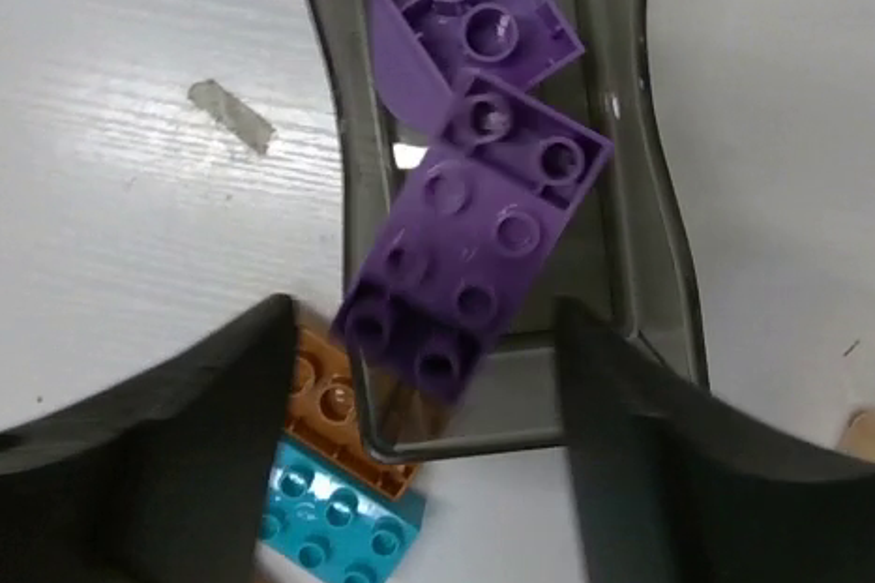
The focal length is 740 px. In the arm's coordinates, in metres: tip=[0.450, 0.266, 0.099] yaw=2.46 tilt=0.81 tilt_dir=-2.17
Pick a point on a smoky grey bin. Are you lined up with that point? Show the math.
Smoky grey bin: pixel (662, 244)
Going straight down, the gripper lands at: (423, 312)
Error right in the picture ≈ 0.063 m
Error up in the picture ≈ 0.008 m
Picture right, in the arm's axes = (cos(yaw), sin(yaw)) = (cos(2.46), sin(2.46)) = (-0.777, 0.630)
Picture up, in the arm's axes = (-sin(yaw), cos(yaw)) = (-0.630, -0.777)
Move = error right * picture right + error up * picture up = 0.063 * (-0.777, 0.630) + 0.008 * (-0.630, -0.777) = (-0.054, 0.033) m
Goal = tip + move = (0.450, 0.266) + (-0.054, 0.033) = (0.396, 0.299) m
Distance to move = sqrt((-0.054)^2 + 0.033^2) = 0.063 m
Lined up (within 0.02 m)? 0.063 >= 0.02, so no
